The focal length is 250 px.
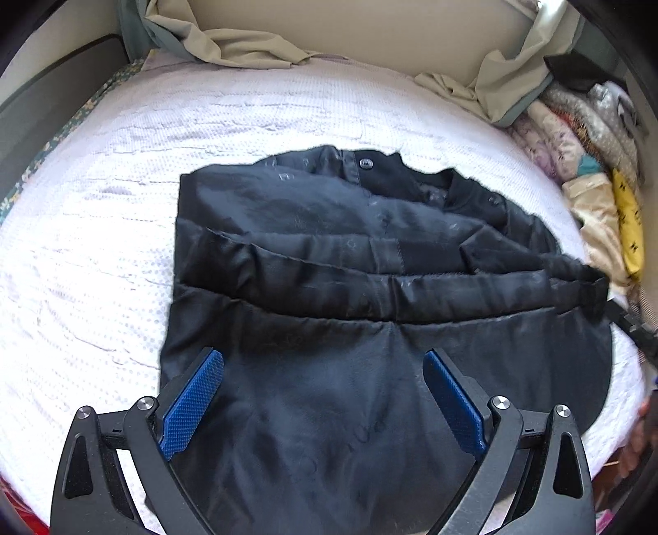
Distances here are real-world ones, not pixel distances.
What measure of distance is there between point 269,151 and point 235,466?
12.57 inches

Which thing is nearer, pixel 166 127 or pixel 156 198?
pixel 156 198

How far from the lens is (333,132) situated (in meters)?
0.327

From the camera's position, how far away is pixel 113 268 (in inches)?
7.28

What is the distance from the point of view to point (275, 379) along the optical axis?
5.53 inches

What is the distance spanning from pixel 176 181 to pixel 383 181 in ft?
0.781

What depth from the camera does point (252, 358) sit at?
143mm

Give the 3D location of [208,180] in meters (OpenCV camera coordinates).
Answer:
(-0.086, -0.076, 0.172)

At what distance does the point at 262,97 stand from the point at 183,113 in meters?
0.147

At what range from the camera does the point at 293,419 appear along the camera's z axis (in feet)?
0.425

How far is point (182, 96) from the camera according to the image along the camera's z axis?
0.361 metres

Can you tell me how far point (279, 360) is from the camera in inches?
5.76

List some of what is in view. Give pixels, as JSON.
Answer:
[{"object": "black jacket", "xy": [329, 255]}]

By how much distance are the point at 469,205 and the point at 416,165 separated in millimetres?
95

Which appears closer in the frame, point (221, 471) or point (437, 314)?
point (221, 471)

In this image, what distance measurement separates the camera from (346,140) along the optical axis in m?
0.321

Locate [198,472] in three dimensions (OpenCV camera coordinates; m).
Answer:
(-0.070, 0.110, 0.101)

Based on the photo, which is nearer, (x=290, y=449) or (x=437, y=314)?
(x=290, y=449)
